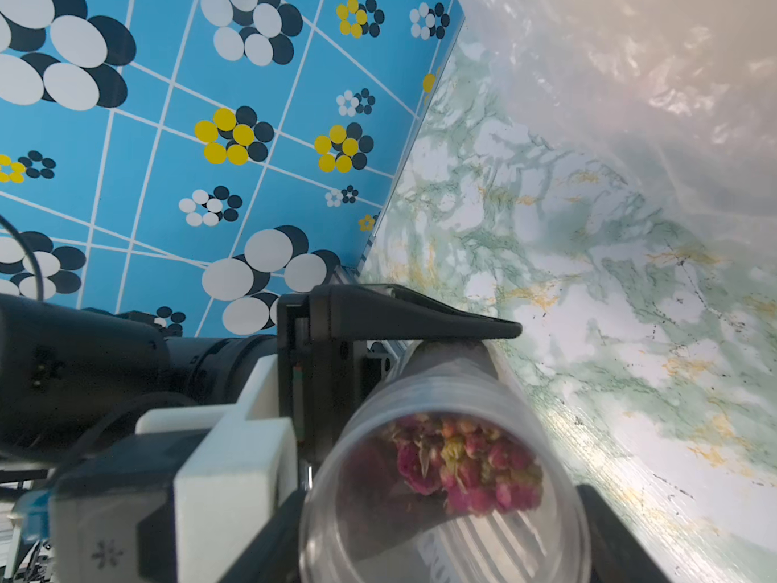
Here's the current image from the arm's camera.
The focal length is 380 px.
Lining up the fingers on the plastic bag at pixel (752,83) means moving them 7.7 cm right and 8.9 cm up.
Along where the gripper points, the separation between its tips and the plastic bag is 4.0 cm.
